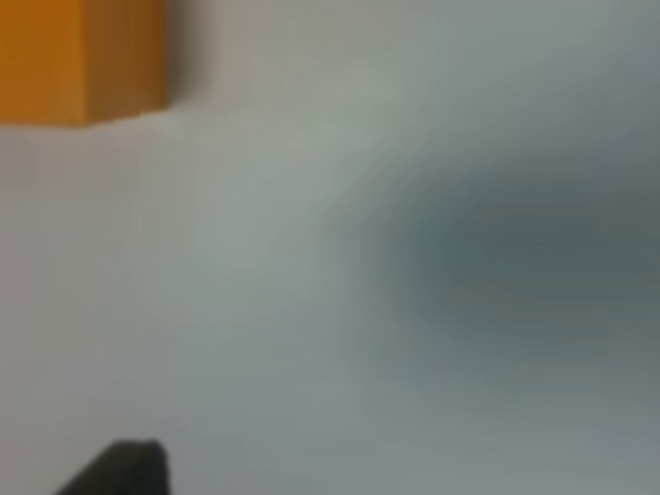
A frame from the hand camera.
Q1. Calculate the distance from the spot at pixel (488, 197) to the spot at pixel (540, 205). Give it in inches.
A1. I get 0.5 inches.

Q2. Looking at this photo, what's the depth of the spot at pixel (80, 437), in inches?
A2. It's 9.8 inches away.

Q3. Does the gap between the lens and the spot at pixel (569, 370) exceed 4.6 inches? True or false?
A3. True.

